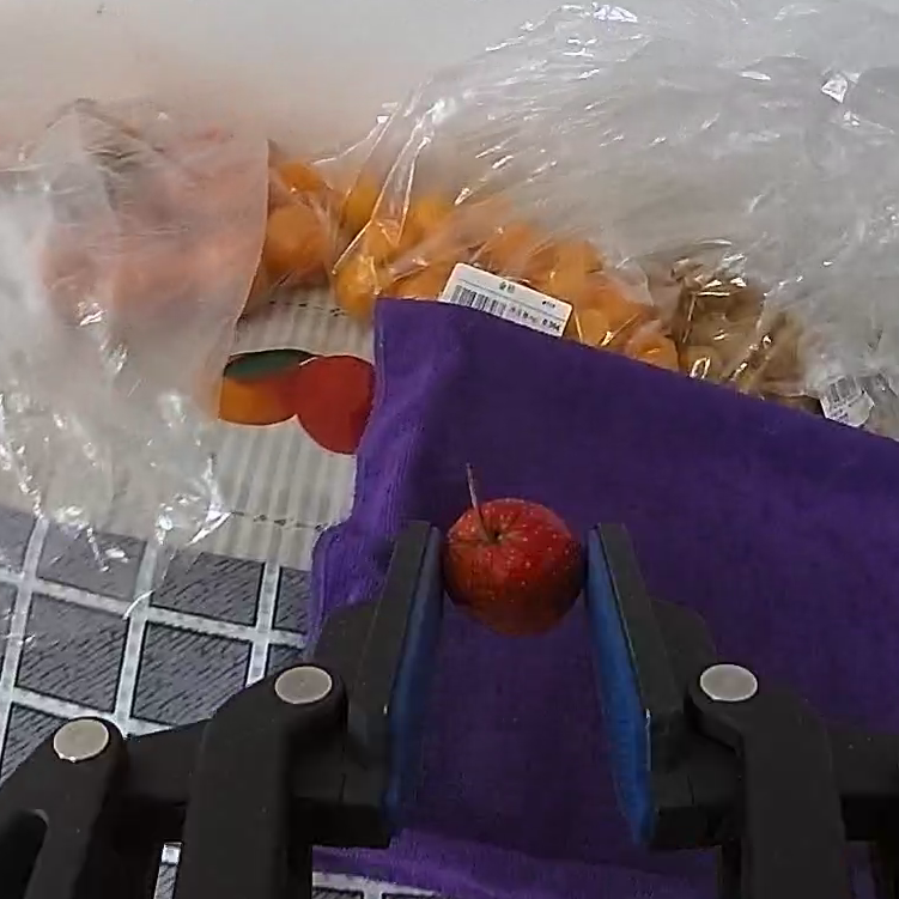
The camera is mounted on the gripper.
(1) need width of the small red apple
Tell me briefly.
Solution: Roughly 2.4 centimeters.
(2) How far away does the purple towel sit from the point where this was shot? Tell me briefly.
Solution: Looks like 29.9 centimeters.
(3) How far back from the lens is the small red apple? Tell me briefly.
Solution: Roughly 11.7 centimeters from the viewpoint.
